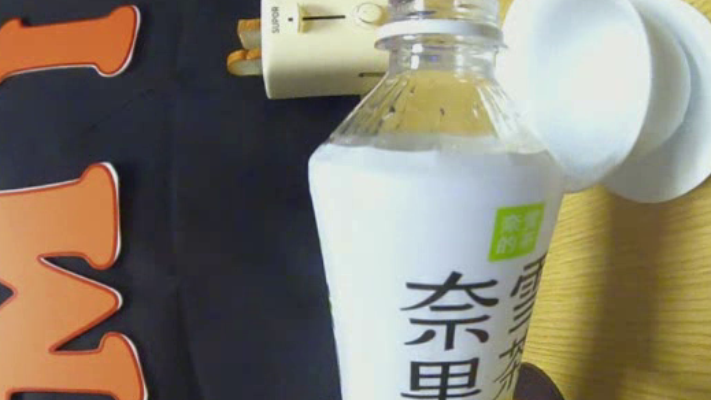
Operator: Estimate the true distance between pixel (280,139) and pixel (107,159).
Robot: roughly 26.3 cm
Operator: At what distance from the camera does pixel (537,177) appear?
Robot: roughly 8.5 cm
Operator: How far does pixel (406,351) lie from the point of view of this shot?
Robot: roughly 9.4 cm
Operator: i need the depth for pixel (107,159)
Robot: roughly 56.8 cm
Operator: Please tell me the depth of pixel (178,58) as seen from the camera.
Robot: roughly 61.8 cm
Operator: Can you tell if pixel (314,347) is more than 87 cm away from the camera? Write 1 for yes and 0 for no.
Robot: 0
